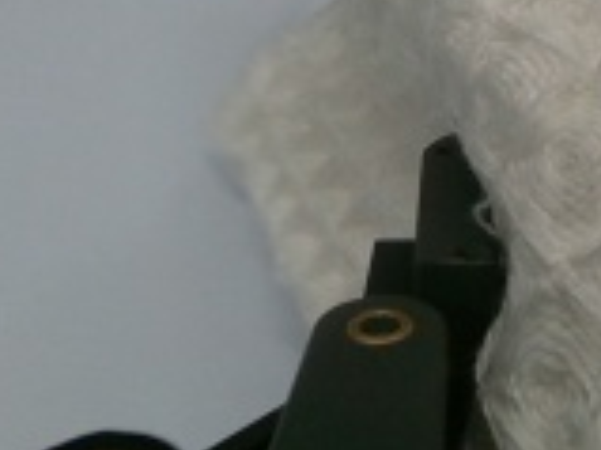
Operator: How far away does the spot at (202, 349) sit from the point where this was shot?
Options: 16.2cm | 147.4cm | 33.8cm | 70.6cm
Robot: 16.2cm
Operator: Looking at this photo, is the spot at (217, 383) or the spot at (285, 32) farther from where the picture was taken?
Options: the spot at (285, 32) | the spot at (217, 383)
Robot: the spot at (285, 32)
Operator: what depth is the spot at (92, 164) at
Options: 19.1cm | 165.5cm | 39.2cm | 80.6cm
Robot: 19.1cm
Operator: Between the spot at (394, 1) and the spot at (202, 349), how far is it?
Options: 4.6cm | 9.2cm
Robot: 9.2cm
